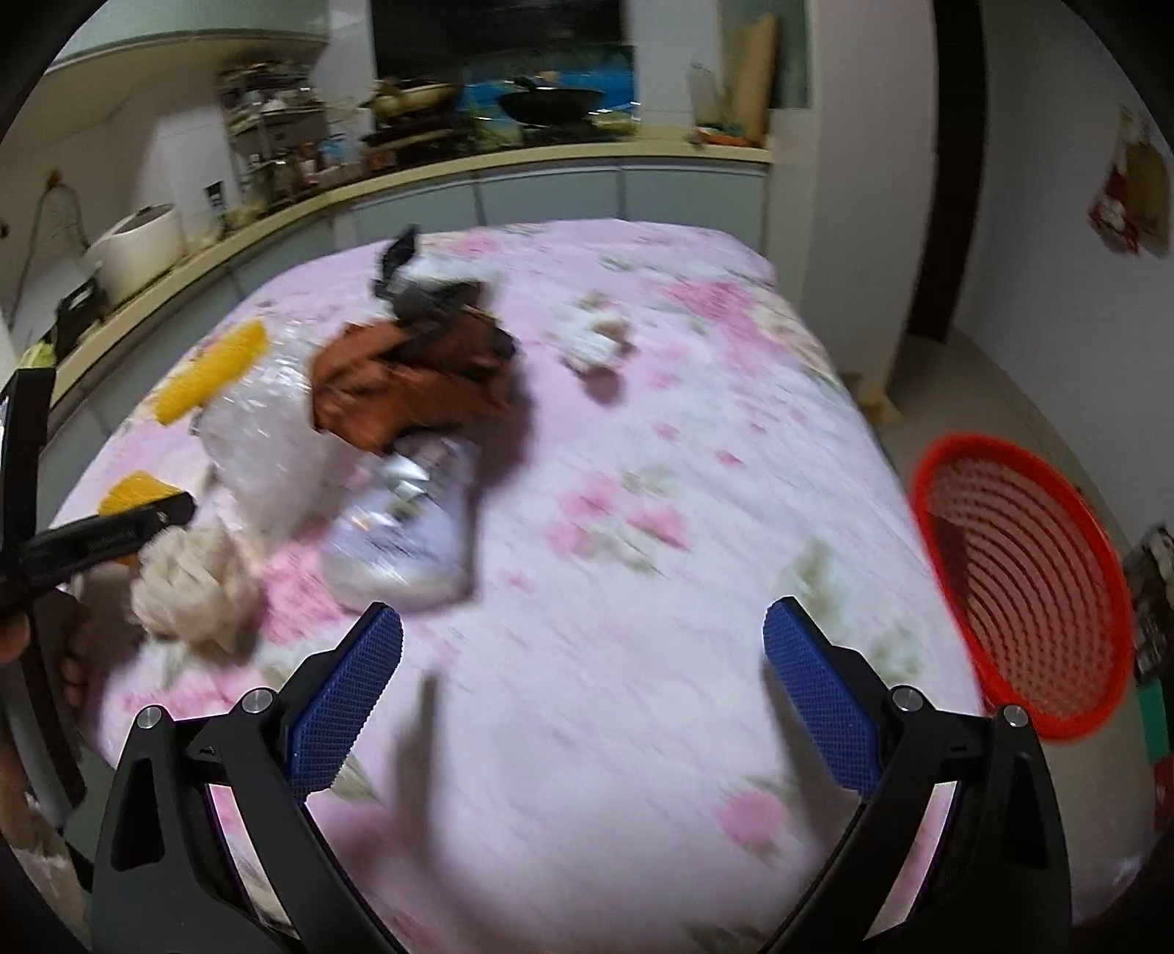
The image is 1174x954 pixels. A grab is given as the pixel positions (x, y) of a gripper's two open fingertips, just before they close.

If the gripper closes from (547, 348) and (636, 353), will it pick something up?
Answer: Yes

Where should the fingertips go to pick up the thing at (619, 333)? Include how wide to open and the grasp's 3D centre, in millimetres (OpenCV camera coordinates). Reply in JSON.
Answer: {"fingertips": [[547, 351], [641, 355]], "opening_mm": 53, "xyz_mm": [6, -72, 244]}

